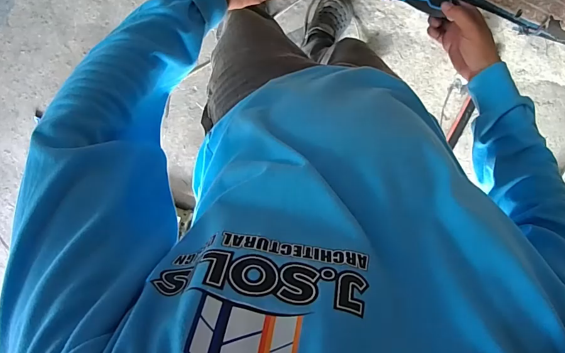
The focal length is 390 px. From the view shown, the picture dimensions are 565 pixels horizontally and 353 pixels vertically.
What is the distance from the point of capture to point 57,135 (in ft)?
0.85

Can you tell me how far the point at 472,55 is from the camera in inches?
16.73

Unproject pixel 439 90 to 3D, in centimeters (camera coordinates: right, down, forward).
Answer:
(55.6, -29.5, 127.2)

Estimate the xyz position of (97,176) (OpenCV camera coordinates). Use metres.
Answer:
(-0.132, 0.003, 0.256)

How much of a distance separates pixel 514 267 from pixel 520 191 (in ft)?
0.71

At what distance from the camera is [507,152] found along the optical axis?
40.3cm

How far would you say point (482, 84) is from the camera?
17.01 inches

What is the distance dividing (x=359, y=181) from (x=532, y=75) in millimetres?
1319

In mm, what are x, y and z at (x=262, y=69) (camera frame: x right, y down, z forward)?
(-29, -151, 536)

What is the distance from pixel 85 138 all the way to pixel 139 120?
0.237 feet

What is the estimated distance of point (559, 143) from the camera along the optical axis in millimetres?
1362

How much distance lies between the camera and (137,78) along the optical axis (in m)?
0.33

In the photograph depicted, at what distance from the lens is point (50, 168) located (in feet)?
0.75

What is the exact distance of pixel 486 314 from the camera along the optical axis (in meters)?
0.19

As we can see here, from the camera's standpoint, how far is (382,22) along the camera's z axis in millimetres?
1168
